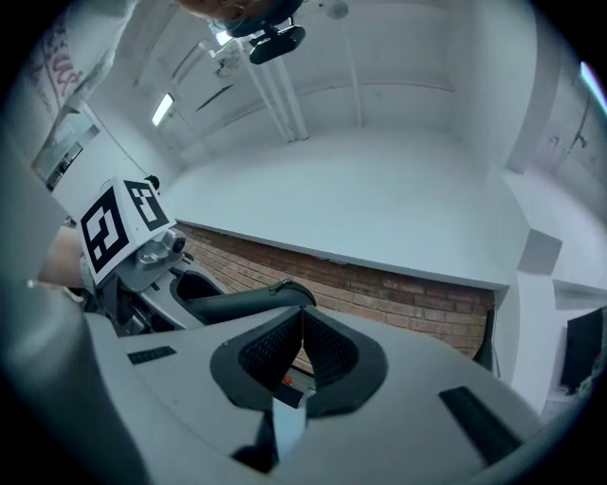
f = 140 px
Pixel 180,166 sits 2.91 meters from the camera.
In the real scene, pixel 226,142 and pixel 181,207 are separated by 1.57 meters, point to point.
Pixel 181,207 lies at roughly 1.75 meters from the camera.
